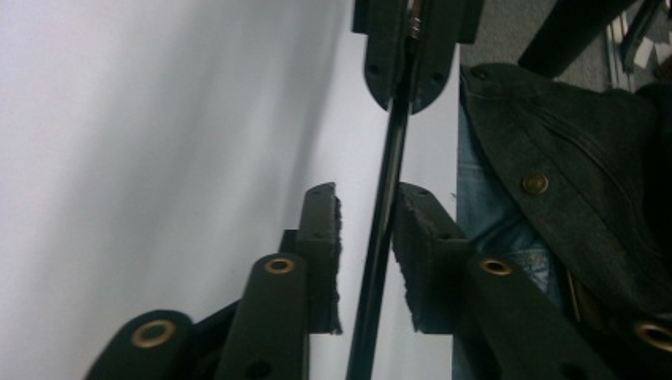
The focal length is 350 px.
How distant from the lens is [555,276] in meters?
0.248

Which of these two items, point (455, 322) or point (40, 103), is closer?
point (455, 322)

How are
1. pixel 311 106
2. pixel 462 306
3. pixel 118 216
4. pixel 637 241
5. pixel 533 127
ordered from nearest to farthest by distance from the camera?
pixel 462 306 < pixel 118 216 < pixel 311 106 < pixel 637 241 < pixel 533 127

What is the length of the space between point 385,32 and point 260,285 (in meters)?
0.057

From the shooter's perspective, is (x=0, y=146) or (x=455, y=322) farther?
(x=0, y=146)

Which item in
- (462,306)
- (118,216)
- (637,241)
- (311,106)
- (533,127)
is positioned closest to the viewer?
(462,306)

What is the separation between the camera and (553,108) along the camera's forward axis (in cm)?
28.4

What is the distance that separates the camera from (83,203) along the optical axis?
0.482ft

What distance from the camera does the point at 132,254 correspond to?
0.145 m

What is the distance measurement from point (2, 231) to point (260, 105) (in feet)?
0.392

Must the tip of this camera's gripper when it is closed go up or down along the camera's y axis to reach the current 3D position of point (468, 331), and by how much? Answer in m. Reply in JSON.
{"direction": "down", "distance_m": 0.021}

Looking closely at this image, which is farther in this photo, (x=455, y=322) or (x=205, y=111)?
(x=205, y=111)

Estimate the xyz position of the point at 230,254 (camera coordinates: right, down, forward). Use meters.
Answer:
(-0.046, 0.028, 0.150)

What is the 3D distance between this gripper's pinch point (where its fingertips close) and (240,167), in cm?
7.5

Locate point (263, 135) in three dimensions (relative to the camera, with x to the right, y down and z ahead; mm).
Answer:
(-35, -27, 167)

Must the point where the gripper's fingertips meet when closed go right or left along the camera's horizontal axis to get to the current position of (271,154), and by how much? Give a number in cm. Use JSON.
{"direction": "left", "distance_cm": 4.0}

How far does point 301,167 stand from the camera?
16.6 cm

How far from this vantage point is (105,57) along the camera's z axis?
165 mm

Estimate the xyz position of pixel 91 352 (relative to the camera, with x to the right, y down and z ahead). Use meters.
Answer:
(-0.096, 0.064, 0.134)

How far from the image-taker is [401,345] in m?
0.151

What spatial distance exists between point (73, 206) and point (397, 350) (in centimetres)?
15.3

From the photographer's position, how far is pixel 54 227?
143mm

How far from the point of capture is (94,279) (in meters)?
0.140

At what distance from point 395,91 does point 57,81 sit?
0.167 m

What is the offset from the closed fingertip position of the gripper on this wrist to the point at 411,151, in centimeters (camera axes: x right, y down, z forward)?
(2.9, -2.7, 6.2)

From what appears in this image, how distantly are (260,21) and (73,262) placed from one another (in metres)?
0.144

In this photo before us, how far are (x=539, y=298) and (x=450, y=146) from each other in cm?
12.8
